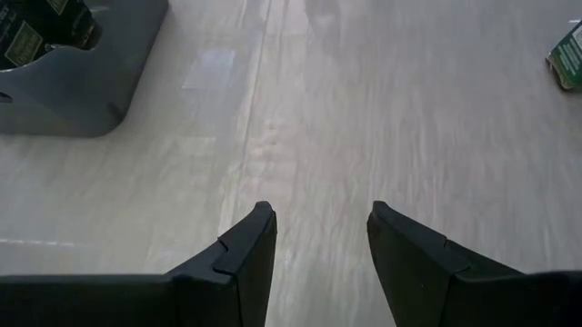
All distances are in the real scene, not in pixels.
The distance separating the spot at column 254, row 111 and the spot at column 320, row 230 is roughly twelve centimetres.
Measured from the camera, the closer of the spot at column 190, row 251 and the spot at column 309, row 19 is the spot at column 190, row 251.
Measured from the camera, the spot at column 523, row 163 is twenty-two centimetres away.
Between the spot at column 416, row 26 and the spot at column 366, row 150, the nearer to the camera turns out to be the spot at column 366, row 150.
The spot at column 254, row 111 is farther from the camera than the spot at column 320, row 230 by four centimetres.
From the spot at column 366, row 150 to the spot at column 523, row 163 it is twelve centimetres.
